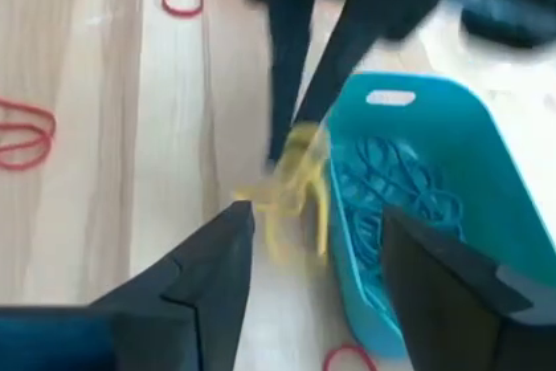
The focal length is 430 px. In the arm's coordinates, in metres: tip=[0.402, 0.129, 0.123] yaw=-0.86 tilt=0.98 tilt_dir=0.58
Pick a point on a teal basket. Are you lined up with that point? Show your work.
Teal basket: pixel (444, 123)
Spot straight below the gripper: (251, 329)
Error right in the picture ~ 0.117 m
Error up in the picture ~ 0.124 m
Picture right, in the arm's axes = (cos(yaw), sin(yaw)) = (cos(-0.86), sin(-0.86)) = (0.652, -0.758)
Picture up, in the arm's axes = (-sin(yaw), cos(yaw)) = (0.758, 0.652)
Move = error right * picture right + error up * picture up = 0.117 * (0.652, -0.758) + 0.124 * (0.758, 0.652) = (0.170, -0.008) m
Target = tip + move = (0.402, 0.129) + (0.170, -0.008) = (0.572, 0.121) m
Length of the move = sqrt(0.170**2 + (-0.008)**2) = 0.170 m
Lined up (within 0.02 m)? 0.170 >= 0.02, so no
